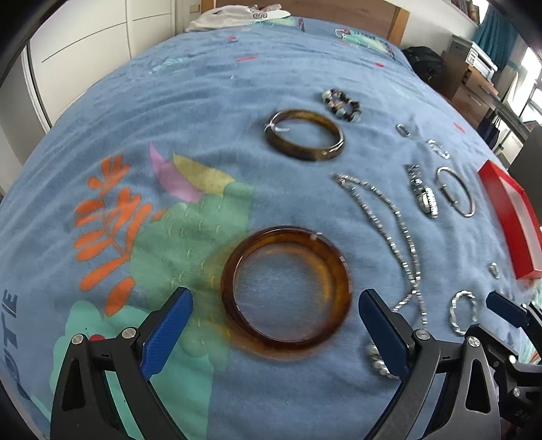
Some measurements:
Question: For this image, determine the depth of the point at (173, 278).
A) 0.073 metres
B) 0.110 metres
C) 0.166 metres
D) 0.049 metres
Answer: B

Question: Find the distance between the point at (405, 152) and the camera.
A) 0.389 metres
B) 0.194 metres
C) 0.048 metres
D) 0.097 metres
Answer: B

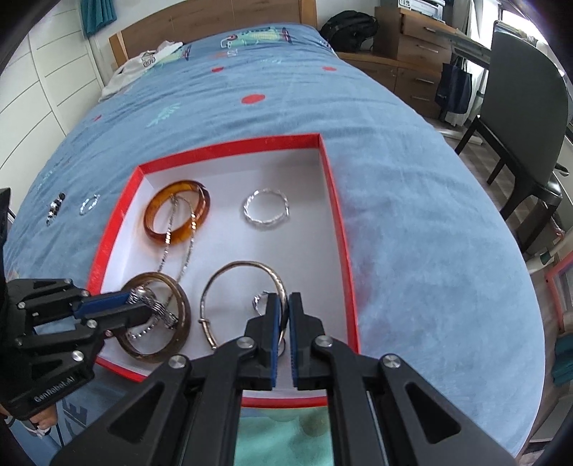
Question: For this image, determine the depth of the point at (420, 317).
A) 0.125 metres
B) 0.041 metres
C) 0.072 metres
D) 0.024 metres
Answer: A

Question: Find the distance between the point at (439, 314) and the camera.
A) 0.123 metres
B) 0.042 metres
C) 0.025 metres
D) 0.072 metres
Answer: A

